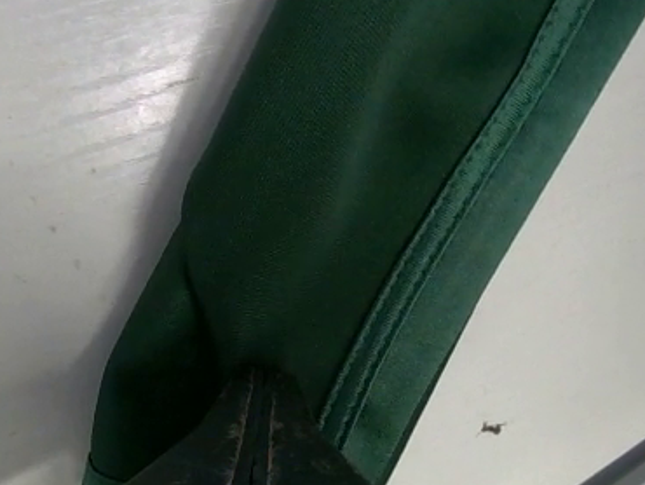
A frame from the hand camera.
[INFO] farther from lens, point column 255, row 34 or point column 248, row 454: point column 255, row 34
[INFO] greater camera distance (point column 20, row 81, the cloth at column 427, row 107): cloth at column 427, row 107
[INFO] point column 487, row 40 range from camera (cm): 15
